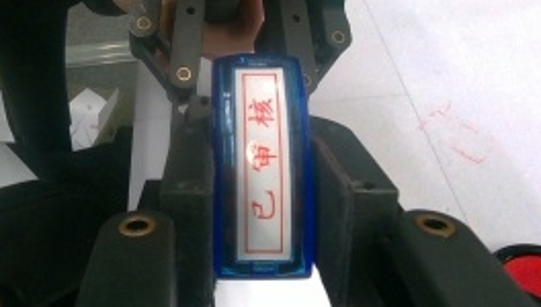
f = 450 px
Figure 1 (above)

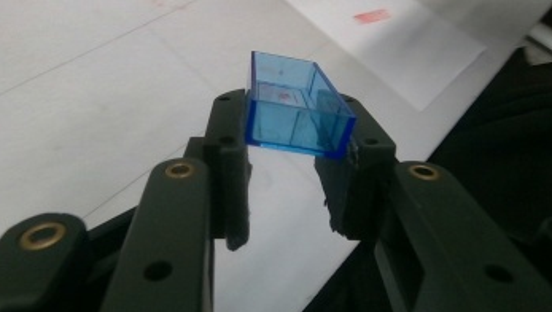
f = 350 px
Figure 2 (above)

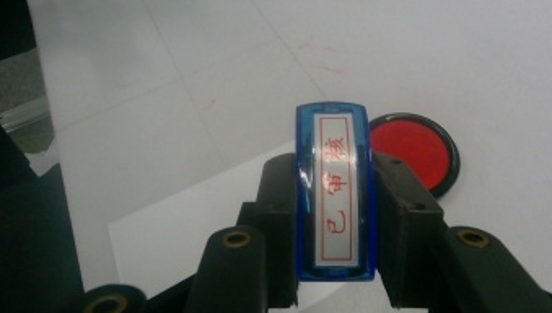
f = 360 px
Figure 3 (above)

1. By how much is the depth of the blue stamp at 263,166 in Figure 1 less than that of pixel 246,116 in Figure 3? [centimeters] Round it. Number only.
18
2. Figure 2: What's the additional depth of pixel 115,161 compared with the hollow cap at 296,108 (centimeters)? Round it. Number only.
10
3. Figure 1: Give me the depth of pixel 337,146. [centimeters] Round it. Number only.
9
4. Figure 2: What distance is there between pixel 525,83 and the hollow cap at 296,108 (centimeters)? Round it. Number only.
27
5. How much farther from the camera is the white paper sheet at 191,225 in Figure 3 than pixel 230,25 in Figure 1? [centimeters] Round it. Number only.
3
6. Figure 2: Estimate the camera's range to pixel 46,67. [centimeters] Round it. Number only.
20
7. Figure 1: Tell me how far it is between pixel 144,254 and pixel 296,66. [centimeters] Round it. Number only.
6
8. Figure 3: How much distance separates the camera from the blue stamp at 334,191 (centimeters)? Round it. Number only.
9
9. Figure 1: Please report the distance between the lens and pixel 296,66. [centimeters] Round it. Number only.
10
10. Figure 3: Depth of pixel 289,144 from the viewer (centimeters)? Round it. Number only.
26
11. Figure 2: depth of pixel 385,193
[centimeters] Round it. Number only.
9
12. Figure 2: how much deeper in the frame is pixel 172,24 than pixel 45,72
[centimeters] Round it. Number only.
4
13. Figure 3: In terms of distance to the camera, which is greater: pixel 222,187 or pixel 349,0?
pixel 349,0
